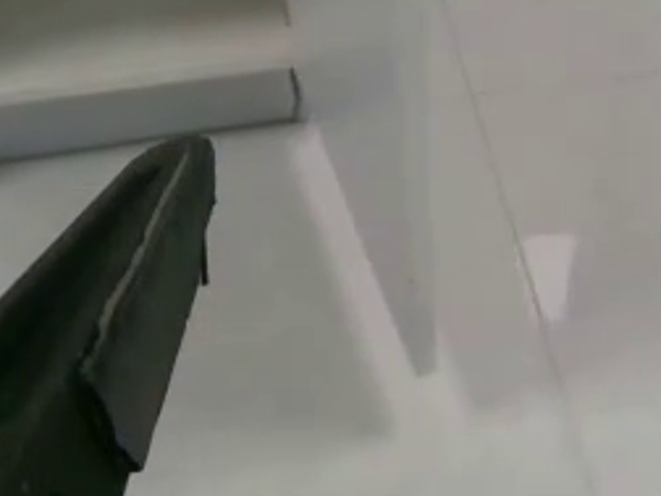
Which is farther away in this picture, point (415, 471) or point (491, 145)? -> Point (491, 145).
Looking at this photo, what's the depth of point (119, 40)? -> 89.7 cm.
How much distance lies between point (625, 156) and point (560, 444), point to point? -> 34.8 cm.
If you measured from the camera, would point (625, 156) or point (560, 366) be closer? -> Point (560, 366).
Estimate how far from the lens point (473, 347) is. -> 78.4 cm.
